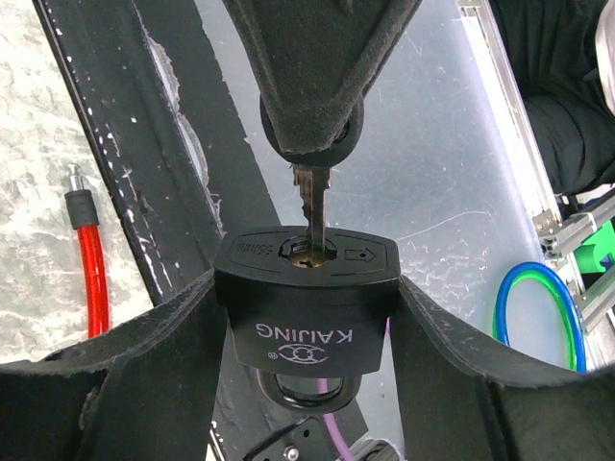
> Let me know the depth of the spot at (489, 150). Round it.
I'd estimate 55 centimetres.
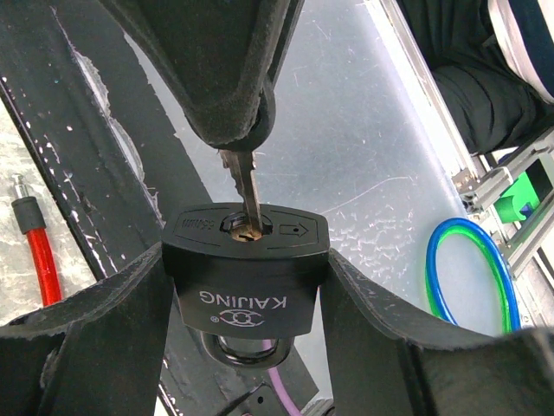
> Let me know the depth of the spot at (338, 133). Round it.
I'd estimate 48 centimetres.
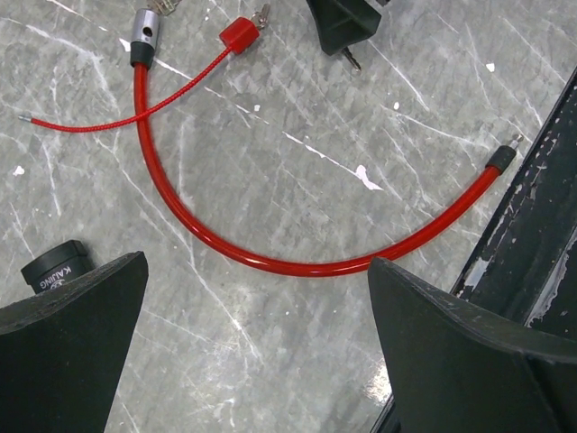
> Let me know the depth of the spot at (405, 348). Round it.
I'd estimate 11 centimetres.
